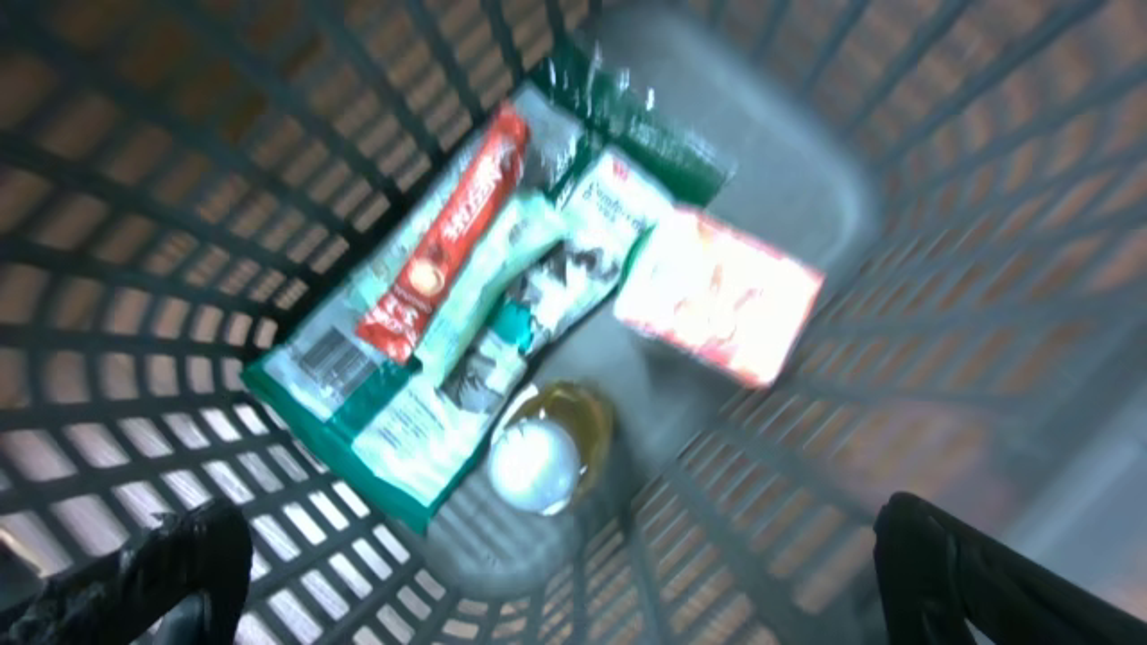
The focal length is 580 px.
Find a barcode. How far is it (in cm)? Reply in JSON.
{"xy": [336, 364], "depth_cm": 34.3}
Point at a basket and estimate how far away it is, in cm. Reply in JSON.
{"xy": [233, 131], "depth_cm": 24.6}
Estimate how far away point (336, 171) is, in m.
0.305
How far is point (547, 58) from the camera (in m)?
0.358
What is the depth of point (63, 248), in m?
0.228
